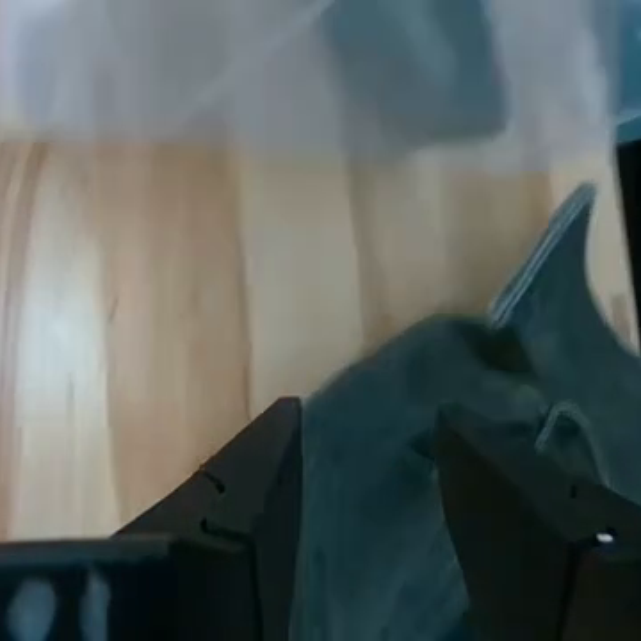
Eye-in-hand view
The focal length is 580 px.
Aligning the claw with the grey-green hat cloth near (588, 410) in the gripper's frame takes 10 centimetres to the right and 6 centimetres down.
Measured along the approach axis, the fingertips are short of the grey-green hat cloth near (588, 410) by 12 centimetres.
